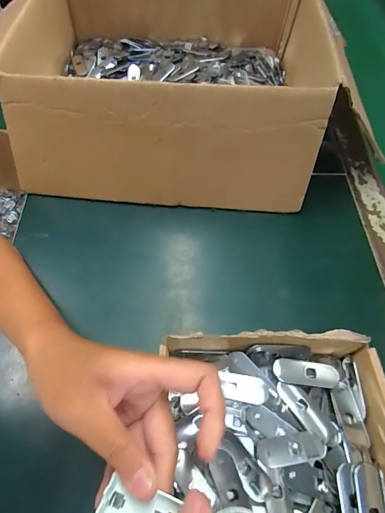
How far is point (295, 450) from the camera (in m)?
0.246
